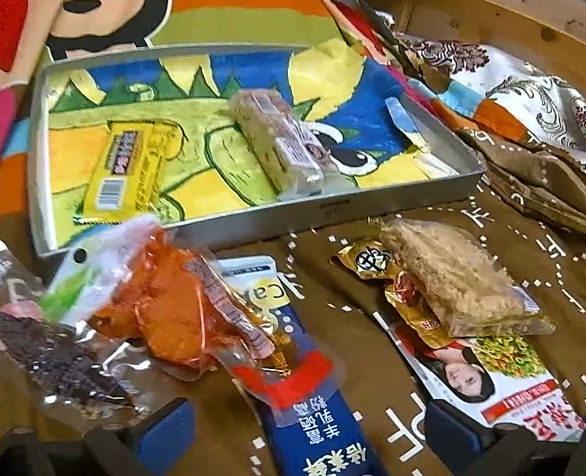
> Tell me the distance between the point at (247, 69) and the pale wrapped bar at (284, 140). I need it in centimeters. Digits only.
17.7
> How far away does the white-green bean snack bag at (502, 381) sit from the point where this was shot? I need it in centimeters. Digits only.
18.6
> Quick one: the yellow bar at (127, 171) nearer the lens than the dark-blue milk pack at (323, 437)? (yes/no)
no
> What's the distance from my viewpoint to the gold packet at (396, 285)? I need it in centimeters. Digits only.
22.9
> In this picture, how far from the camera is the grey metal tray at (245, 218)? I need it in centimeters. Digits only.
24.0
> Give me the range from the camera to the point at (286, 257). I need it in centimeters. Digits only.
25.8
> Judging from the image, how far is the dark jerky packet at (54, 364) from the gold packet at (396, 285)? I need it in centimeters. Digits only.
18.0
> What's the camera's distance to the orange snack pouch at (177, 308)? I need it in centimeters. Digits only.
17.0
